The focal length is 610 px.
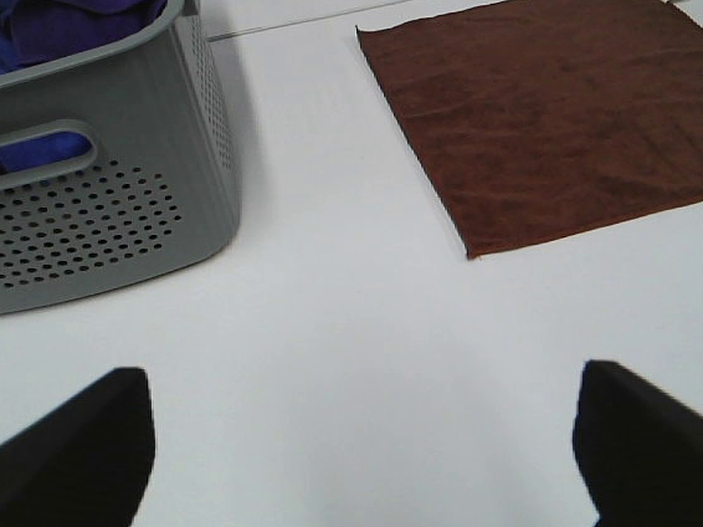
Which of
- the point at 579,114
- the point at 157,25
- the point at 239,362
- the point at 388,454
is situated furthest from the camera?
the point at 579,114

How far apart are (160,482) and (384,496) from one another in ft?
0.448

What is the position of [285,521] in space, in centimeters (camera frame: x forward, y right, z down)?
(36.1, -3.8, 14.9)

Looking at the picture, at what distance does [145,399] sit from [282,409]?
0.292 m

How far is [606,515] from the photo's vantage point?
0.110 m

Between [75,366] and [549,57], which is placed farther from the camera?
[549,57]

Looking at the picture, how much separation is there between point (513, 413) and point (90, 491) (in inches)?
12.95

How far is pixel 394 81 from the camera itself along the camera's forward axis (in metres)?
0.613

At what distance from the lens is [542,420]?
15.10 inches

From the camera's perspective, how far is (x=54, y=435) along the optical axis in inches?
3.59

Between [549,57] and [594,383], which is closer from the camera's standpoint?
[594,383]

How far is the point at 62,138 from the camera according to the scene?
36.0 centimetres

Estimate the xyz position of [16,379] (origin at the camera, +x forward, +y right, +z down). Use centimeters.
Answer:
(43.8, -23.3, 8.1)

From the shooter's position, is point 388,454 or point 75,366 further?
point 75,366

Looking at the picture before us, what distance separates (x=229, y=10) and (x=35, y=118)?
0.452 meters

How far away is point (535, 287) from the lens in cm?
44.4

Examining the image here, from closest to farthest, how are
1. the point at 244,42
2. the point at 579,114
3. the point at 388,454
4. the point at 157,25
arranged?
the point at 157,25, the point at 388,454, the point at 579,114, the point at 244,42

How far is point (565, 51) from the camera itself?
0.616 m

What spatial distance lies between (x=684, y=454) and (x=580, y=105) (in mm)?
529

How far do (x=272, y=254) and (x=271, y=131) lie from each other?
0.154 m

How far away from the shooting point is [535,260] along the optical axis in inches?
18.11

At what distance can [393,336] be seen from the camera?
0.431 meters

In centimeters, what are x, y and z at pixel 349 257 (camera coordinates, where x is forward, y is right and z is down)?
(47.8, -0.1, -0.4)
